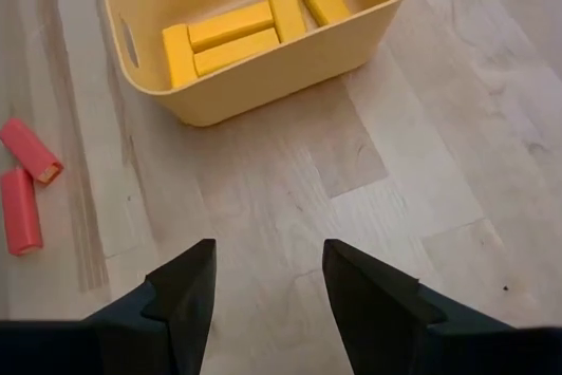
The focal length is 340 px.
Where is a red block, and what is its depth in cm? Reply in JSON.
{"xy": [19, 204], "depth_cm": 29.3}
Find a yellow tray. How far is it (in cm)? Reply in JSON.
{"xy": [336, 47], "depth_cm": 22.9}
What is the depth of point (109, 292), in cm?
26.9
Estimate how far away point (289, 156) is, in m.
0.27
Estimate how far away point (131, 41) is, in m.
0.27
